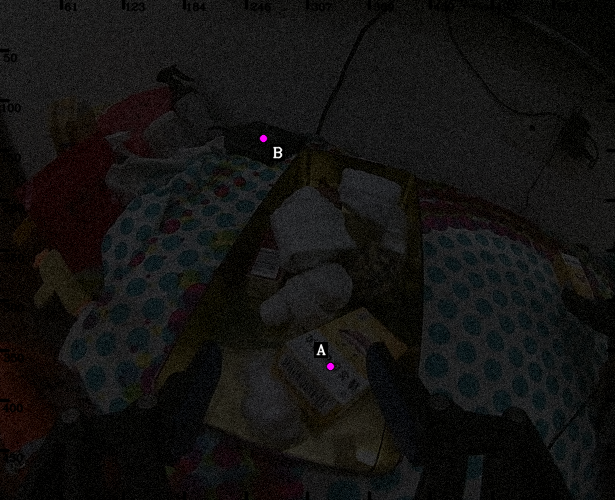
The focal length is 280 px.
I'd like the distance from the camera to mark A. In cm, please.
~15.3 cm.
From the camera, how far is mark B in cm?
~44.0 cm.
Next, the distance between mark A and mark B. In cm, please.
~39.0 cm.
